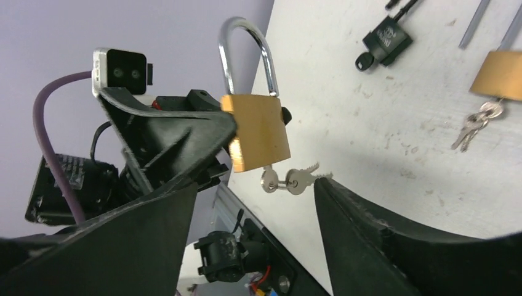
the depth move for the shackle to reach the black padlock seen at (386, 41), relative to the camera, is farther
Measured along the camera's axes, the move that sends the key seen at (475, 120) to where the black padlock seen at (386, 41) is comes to 6.0 centimetres to the left, 11.7 centimetres up and 7.8 centimetres forward.
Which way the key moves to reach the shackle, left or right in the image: left.
